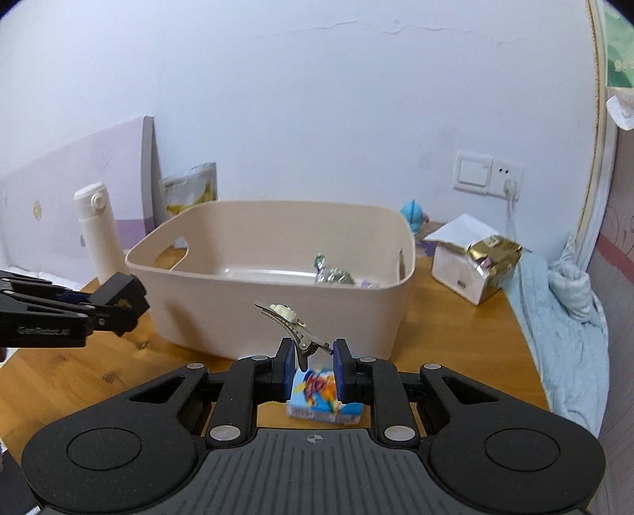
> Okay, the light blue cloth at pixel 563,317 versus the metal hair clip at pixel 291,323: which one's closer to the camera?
metal hair clip
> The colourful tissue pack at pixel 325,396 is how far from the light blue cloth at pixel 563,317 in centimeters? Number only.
52.3
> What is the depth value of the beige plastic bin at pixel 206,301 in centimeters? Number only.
24.7
